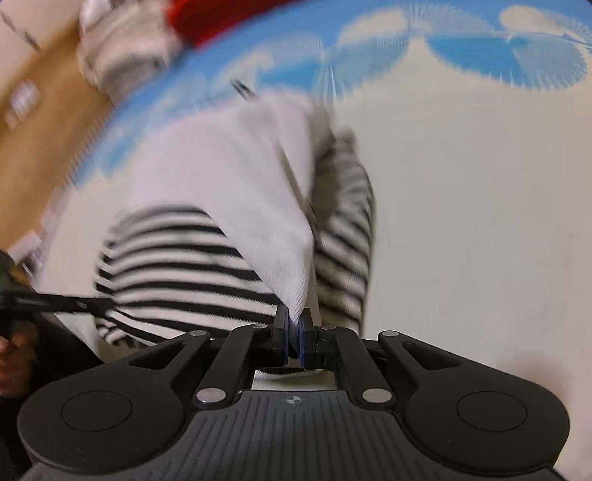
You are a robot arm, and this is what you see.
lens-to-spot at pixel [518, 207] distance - 17.6 centimetres
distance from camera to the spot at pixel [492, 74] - 23.6 centimetres
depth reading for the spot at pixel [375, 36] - 37.5 centimetres
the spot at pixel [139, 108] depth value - 84.0 centimetres
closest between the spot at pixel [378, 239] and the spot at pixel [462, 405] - the spot at pixel [462, 405]
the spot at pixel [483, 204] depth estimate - 19.3 centimetres
